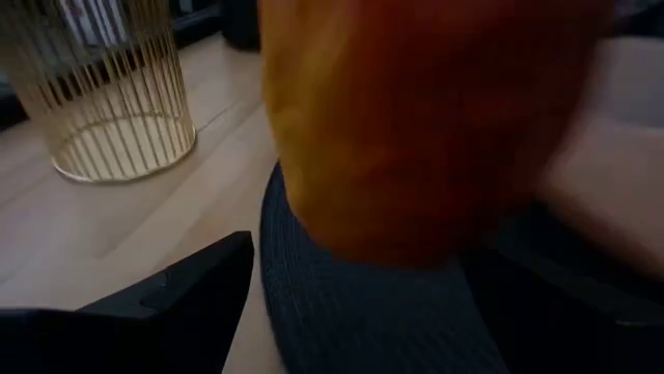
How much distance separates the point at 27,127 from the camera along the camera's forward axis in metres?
0.213

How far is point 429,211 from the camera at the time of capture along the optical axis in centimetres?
6.1

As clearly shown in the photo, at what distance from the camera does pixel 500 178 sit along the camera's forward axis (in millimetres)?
61

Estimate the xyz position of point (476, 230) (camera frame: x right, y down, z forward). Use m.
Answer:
(0.029, 0.008, 0.069)

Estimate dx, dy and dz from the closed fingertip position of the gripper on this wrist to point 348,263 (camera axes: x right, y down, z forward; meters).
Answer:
(-0.004, 0.012, 0.032)

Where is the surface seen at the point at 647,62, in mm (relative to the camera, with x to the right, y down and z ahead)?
(200, -81, 213)

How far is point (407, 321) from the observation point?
0.122 m

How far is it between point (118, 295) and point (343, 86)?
0.186 feet

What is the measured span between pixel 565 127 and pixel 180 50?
36.6cm

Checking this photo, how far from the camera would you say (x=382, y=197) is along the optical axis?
61 mm

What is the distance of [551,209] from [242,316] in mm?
143

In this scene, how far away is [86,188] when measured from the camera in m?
0.169

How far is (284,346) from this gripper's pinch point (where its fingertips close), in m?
0.043

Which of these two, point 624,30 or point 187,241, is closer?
point 187,241

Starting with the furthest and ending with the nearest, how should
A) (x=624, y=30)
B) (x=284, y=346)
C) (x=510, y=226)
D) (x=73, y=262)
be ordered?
1. (x=624, y=30)
2. (x=510, y=226)
3. (x=73, y=262)
4. (x=284, y=346)

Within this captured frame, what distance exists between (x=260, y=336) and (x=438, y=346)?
6.2 centimetres

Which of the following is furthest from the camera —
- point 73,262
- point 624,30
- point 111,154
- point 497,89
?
point 624,30

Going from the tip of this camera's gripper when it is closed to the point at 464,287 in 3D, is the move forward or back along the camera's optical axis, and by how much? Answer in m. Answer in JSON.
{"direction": "forward", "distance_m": 0.027}

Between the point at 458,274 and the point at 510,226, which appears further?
the point at 510,226

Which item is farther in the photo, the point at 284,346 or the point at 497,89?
the point at 284,346

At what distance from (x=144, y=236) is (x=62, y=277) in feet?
0.103

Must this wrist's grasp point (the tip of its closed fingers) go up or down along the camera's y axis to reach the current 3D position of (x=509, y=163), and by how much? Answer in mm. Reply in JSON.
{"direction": "up", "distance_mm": 24}

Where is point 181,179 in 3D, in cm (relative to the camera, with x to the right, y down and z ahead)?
(-8.2, -0.6, 18.0)

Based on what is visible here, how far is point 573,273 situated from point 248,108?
22.5cm

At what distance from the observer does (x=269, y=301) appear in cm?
12.7

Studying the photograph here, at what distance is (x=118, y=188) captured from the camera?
0.171 metres

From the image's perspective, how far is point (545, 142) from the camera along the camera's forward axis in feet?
0.196
